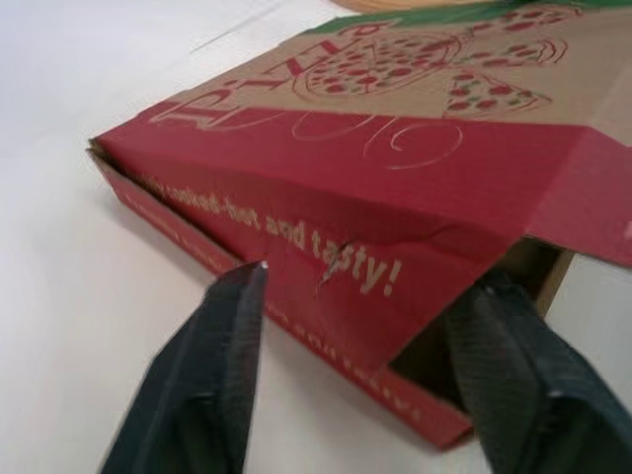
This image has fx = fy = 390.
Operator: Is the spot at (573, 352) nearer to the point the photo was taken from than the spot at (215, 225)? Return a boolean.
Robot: true
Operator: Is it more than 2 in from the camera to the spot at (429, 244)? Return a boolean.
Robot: true
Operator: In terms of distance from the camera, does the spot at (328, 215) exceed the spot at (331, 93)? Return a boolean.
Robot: false
